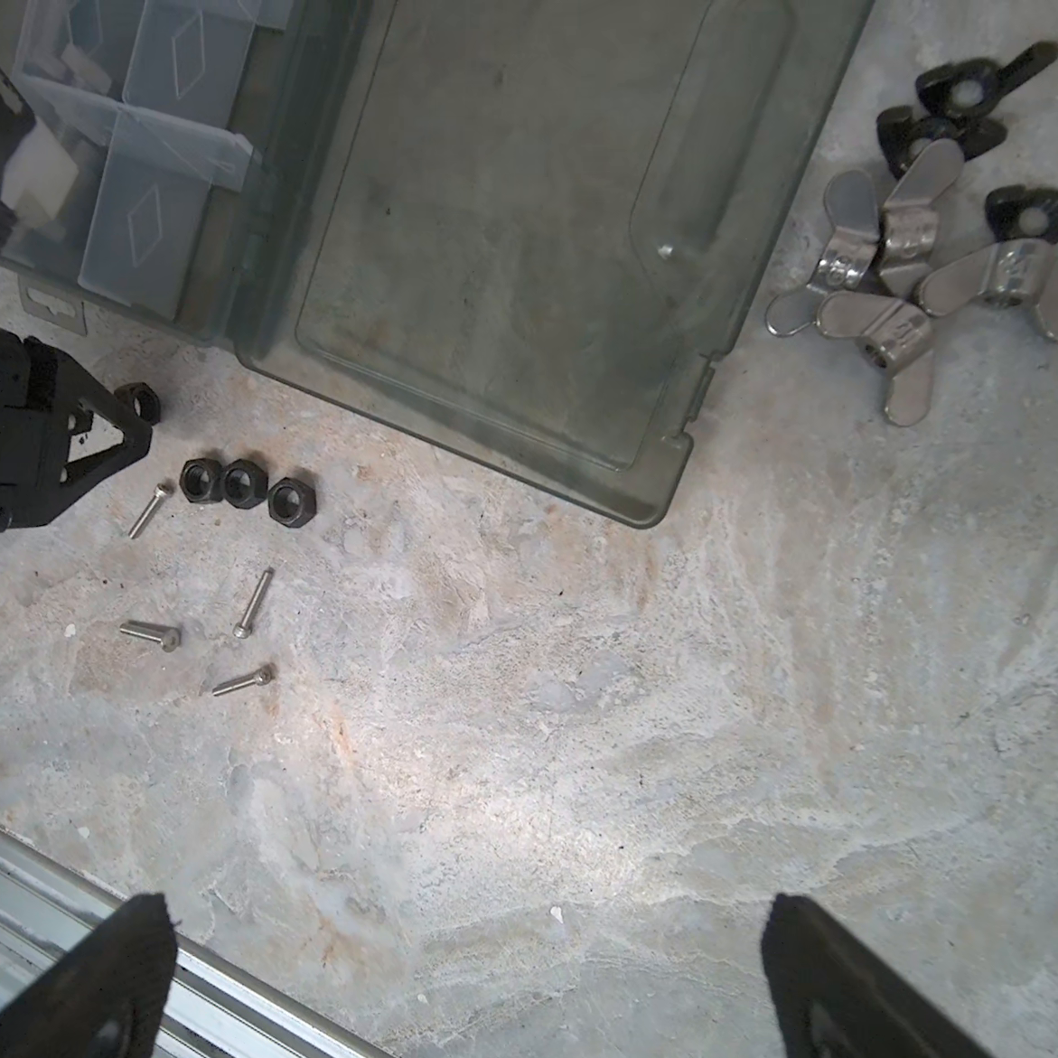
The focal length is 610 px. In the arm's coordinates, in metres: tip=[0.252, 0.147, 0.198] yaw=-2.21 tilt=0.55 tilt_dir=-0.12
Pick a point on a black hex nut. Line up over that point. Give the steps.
Black hex nut: pixel (292, 502)
Where the gripper would land: (580, 701)
Gap right in the image ≈ -0.144 m
Gap up in the image ≈ 0.088 m
Image right, in the arm's axes = (cos(yaw), sin(yaw)) = (cos(-2.21), sin(-2.21)) = (-0.597, -0.803)
Image up, in the arm's axes = (-sin(yaw), cos(yaw)) = (0.803, -0.597)
Move = gap right * image right + gap up * image up = -0.144 * (-0.597, -0.803) + 0.088 * (0.803, -0.597) = (0.157, 0.063) m
Goal = tip + move = (0.252, 0.147) + (0.157, 0.063) = (0.409, 0.210) m
Distance to move = sqrt(0.157^2 + 0.063^2) = 0.169 m
Lined up before moving (within 0.02 m)? 0.169 >= 0.02, so no
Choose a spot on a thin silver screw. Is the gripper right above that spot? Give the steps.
Thin silver screw: pixel (165, 491)
Where the gripper would land: (580, 701)
Gap right in the image ≈ -0.219 m
Gap up in the image ≈ 0.097 m
Image right, in the arm's axes = (cos(yaw), sin(yaw)) = (cos(-2.21), sin(-2.21)) = (-0.597, -0.803)
Image up, in the arm's axes = (-sin(yaw), cos(yaw)) = (0.803, -0.597)
Move = gap right * image right + gap up * image up = -0.219 * (-0.597, -0.803) + 0.097 * (0.803, -0.597) = (0.209, 0.118) m
Goal = tip + move = (0.252, 0.147) + (0.209, 0.118) = (0.461, 0.265) m
Distance to move = sqrt(0.209^2 + 0.118^2) = 0.240 m
Lined up (within 0.02 m)? 0.240 >= 0.02, so no
